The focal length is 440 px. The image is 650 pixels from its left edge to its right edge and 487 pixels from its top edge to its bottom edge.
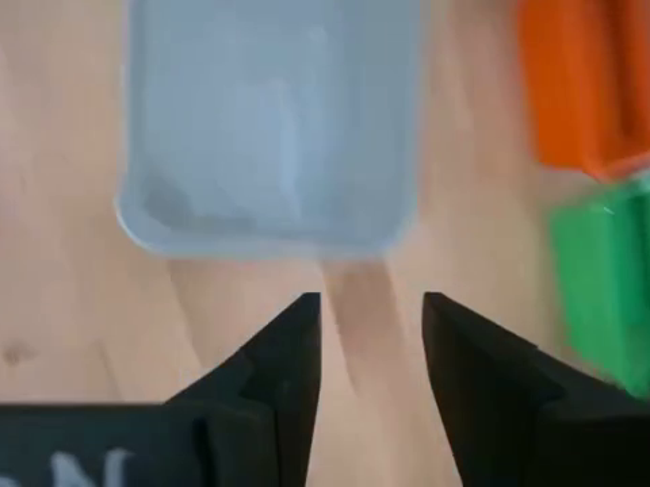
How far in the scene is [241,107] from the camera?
271 millimetres

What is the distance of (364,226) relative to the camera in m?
0.308

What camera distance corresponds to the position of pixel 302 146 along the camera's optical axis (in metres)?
0.287

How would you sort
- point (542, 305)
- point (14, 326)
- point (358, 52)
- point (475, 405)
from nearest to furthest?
point (475, 405) → point (14, 326) → point (358, 52) → point (542, 305)

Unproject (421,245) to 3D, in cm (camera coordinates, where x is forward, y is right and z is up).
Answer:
(32.6, 7.2, -0.1)

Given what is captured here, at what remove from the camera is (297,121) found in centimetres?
28.5

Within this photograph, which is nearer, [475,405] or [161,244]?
[475,405]

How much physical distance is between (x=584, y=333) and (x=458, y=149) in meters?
0.194

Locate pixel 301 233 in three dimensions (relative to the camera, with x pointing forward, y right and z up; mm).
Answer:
(290, -16, 7)

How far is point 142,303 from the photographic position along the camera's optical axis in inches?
10.08

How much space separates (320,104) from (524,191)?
0.616 ft

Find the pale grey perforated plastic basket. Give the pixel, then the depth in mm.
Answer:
(271,129), 279 mm

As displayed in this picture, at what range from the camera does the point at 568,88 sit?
305mm

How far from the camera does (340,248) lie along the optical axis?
0.989 ft

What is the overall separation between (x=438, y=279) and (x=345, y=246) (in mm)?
81

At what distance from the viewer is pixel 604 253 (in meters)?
0.326

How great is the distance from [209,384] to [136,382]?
225 millimetres

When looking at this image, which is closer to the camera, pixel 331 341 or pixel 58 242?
pixel 58 242
